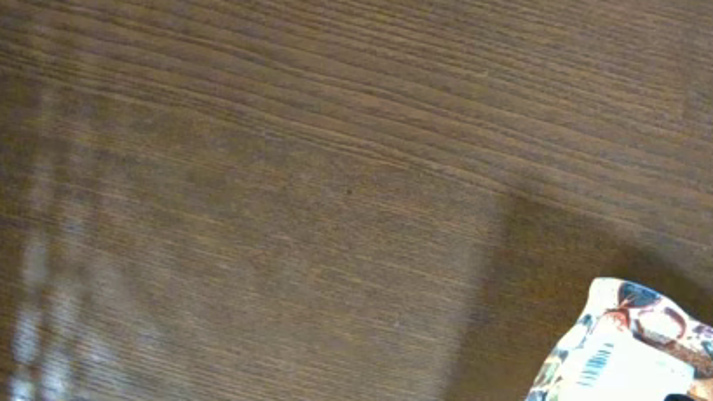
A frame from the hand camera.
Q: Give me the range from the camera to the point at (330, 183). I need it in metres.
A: 0.260 m
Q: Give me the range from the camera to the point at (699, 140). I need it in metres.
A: 0.243 m
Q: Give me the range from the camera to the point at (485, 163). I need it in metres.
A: 0.253 m
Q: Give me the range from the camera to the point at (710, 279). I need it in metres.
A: 0.248 m
